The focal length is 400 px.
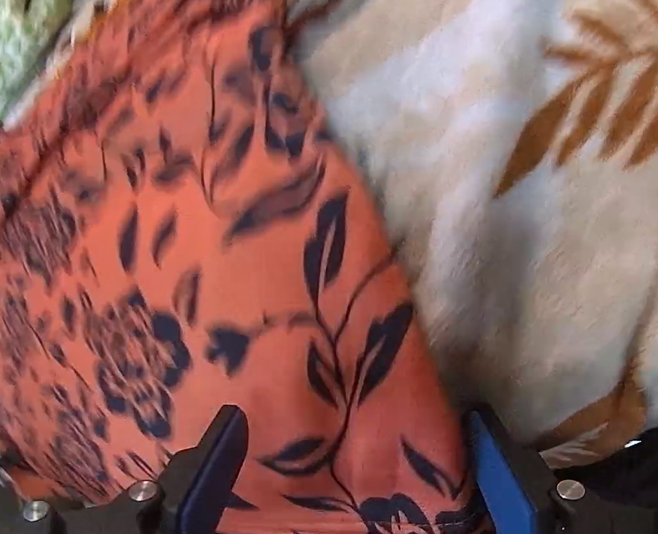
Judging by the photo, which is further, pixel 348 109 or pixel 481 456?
pixel 348 109

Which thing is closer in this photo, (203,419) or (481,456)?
(481,456)

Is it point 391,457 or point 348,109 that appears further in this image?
point 348,109

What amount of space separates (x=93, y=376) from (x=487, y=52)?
0.245m

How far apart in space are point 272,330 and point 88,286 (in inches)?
5.48

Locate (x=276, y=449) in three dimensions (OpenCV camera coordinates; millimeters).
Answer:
(-20, 65, 132)

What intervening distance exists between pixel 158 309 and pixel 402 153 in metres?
0.124

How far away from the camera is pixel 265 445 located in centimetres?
13.5

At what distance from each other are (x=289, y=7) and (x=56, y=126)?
24.5 centimetres

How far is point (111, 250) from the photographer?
0.642 feet

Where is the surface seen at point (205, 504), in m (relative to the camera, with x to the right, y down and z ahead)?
(-0.030, 0.055, 0.079)

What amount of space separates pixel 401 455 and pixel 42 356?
268 mm

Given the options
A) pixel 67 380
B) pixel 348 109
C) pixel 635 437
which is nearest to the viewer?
pixel 635 437

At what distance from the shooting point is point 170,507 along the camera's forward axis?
6.9cm

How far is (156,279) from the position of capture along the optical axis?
172mm

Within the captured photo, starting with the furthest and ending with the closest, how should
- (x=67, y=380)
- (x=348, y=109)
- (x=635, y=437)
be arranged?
(x=67, y=380) → (x=348, y=109) → (x=635, y=437)

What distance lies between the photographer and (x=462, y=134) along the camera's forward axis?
10.8 centimetres

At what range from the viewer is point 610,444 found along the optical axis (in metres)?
0.090

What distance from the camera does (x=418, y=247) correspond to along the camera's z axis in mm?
115

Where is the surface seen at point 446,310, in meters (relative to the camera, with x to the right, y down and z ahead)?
(0.033, 0.012, 0.107)

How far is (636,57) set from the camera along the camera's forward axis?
85 mm

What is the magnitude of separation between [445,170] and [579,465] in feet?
0.349

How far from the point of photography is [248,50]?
13.9cm
